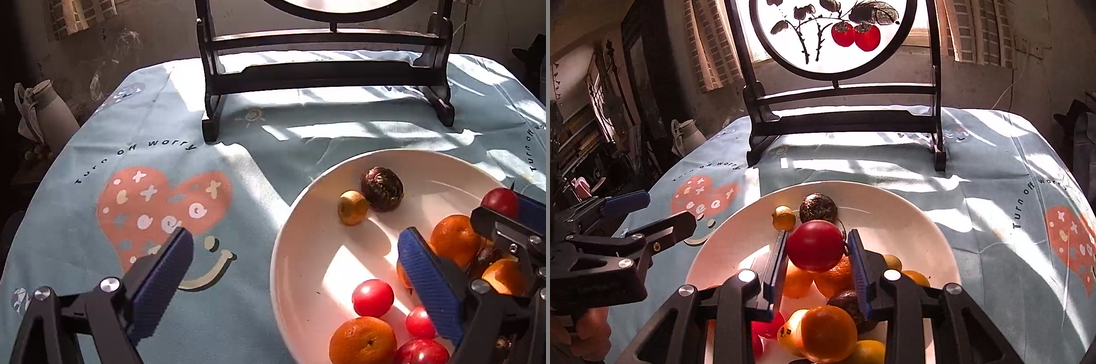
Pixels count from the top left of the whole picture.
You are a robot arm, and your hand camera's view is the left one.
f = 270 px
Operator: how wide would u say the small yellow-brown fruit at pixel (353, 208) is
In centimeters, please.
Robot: 3 centimeters
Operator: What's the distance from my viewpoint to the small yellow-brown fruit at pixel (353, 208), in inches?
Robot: 9 inches
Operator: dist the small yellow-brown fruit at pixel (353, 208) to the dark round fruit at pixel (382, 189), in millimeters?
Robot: 34 millimeters
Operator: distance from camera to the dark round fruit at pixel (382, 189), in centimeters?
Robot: 24 centimeters
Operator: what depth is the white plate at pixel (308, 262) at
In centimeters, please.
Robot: 20 centimeters
